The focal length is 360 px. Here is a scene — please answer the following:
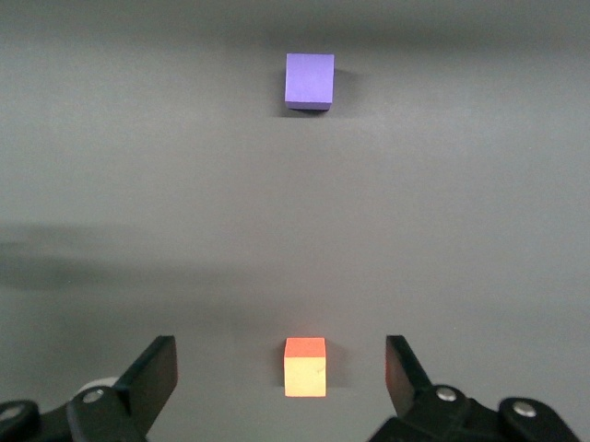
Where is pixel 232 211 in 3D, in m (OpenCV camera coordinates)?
(-0.099, -0.017, 0.547)

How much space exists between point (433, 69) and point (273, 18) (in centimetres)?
24.1

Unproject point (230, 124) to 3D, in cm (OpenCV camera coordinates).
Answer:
(-9.9, -14.5, 52.8)

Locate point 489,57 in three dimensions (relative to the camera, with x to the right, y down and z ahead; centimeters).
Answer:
(27.3, -23.5, 50.3)

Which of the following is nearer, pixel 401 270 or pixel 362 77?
pixel 362 77

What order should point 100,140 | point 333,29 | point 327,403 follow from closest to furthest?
1. point 333,29
2. point 100,140
3. point 327,403

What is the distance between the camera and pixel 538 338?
0.561m

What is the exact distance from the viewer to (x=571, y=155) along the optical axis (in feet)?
1.701

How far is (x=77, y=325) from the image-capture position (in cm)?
58.4

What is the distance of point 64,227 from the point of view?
0.559 meters

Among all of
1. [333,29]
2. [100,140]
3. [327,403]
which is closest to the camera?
[333,29]

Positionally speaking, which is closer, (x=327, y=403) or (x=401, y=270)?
(x=401, y=270)

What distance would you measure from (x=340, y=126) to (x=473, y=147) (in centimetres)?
19.8

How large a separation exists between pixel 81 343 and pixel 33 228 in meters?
0.203

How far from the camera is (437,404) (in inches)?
3.95

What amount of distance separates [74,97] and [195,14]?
220 mm

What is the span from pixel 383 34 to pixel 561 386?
2.027 ft

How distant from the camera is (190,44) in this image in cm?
51.4

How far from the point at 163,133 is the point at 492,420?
538 mm

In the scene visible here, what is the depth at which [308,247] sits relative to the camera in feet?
1.810

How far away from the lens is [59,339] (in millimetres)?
589

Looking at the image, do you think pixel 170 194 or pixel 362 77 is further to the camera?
pixel 170 194

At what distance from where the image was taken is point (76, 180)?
54.8cm
